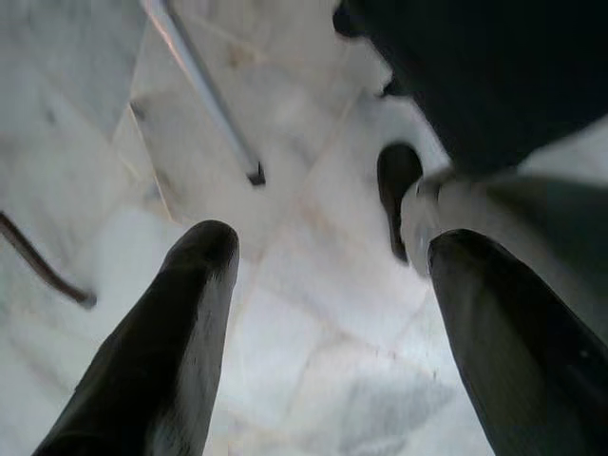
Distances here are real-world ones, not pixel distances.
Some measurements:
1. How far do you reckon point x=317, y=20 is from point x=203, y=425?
~600 mm.
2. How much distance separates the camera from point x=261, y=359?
~669 mm.
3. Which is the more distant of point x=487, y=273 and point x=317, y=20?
Point x=317, y=20.
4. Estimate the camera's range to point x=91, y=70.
~610 mm.
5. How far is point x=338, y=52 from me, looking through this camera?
~568 mm.
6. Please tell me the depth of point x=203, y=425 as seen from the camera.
~71 mm.
